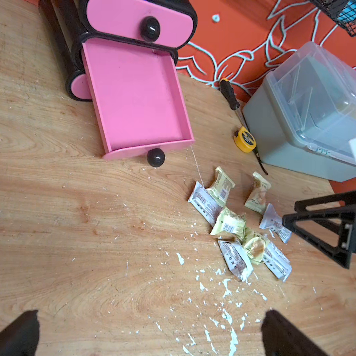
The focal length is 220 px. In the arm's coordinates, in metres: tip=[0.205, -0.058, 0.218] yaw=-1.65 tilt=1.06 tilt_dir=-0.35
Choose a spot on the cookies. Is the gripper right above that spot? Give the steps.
Cookies: pixel (236, 225)
Spot straight below the gripper: (72, 328)
Offset right in the picture ≈ 0.261 m
Offset up in the picture ≈ 0.152 m
Picture right, in the arm's axes = (cos(yaw), sin(yaw)) = (cos(-1.65), sin(-1.65)) = (-0.079, -0.997)
Picture up, in the arm's axes = (-sin(yaw), cos(yaw)) = (0.997, -0.079)
Move = offset right × picture right + offset up × picture up = 0.261 × (-0.079, -0.997) + 0.152 × (0.997, -0.079) = (0.131, -0.272) m
Goal = tip + move = (0.205, -0.058) + (0.131, -0.272) = (0.336, -0.330) m
Distance to move = √(0.131² + (-0.272)²) = 0.302 m
Lined up (within 0.02 m)? 0.302 ≥ 0.02, so no
